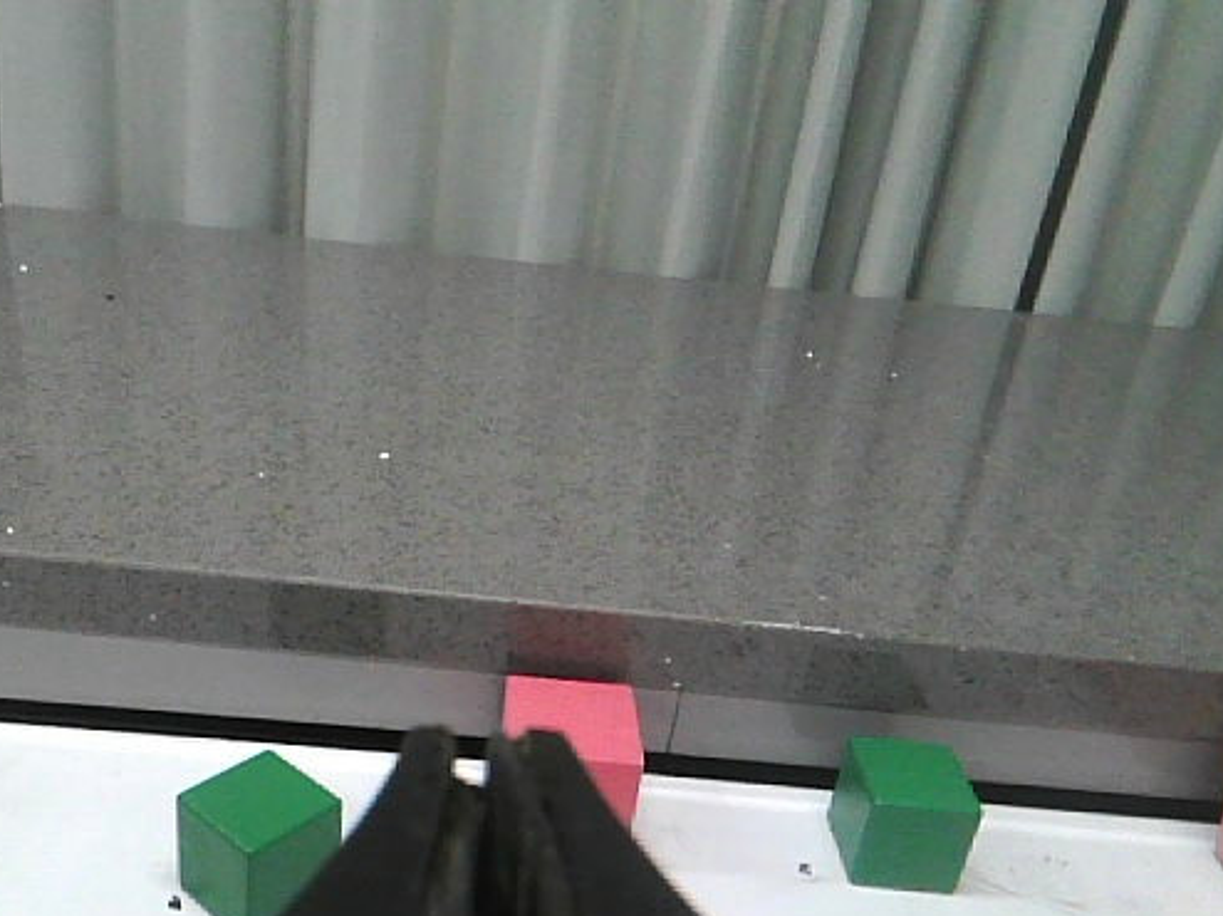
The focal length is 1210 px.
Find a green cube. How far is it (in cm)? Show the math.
Pixel: (907, 808)
Opposite edges: (830, 806), (978, 823)
Apparent size = sqrt((978 - 830)^2 + (823 - 806)^2) = 149 px
Real size ≈ 6.7 cm
Distance = focal length * real size / apparent size = 1210 * 6.7 / 149 = 54.4 cm
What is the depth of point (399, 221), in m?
1.13
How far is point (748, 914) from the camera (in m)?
0.53
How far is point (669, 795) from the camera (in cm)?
59.5
